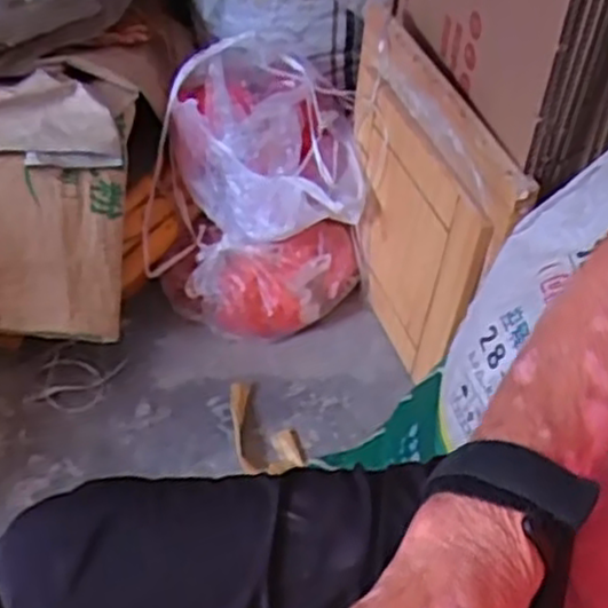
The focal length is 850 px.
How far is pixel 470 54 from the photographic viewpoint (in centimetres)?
91.1

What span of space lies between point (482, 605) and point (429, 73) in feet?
2.371

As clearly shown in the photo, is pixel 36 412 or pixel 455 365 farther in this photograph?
pixel 36 412

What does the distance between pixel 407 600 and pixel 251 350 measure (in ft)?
2.672

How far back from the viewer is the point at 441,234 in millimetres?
941

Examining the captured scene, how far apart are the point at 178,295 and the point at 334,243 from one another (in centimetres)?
21.7

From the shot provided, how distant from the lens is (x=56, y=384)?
3.534 ft

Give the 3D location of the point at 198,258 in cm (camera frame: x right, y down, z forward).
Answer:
(-13.8, -6.0, 112.3)

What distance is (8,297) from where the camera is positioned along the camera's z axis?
3.156ft

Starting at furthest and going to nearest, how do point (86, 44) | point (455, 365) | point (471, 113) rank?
1. point (86, 44)
2. point (471, 113)
3. point (455, 365)

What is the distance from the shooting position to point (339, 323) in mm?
1142

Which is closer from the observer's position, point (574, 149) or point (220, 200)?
point (574, 149)

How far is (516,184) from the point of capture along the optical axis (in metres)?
0.825

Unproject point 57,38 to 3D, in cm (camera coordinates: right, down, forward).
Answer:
(-28.4, -30.6, 99.8)

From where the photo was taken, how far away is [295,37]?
111.9 centimetres

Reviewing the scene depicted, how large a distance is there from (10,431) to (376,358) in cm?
46.3

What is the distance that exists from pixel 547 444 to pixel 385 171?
0.721m

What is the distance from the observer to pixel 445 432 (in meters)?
0.790

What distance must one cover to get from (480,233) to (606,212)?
0.495ft

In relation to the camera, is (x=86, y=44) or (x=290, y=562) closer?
(x=290, y=562)

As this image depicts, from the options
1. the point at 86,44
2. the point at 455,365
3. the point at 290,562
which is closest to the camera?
the point at 290,562

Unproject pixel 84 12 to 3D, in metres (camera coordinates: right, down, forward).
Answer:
(-0.256, -0.340, 1.009)

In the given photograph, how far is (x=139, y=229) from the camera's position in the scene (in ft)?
3.658
